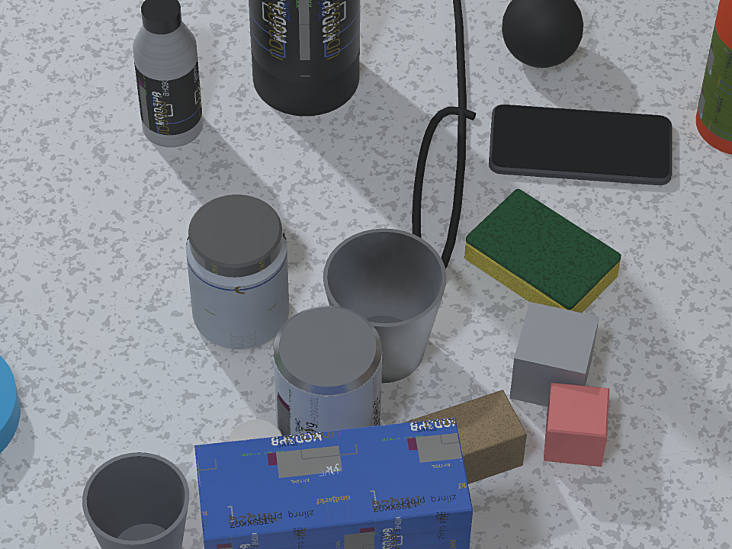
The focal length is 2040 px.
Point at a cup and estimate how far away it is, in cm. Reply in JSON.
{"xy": [390, 291], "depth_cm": 151.2}
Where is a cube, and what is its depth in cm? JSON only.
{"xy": [576, 425], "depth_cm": 142.8}
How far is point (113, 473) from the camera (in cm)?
137.4
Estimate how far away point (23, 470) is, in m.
1.45
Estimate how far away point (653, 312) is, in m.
1.54
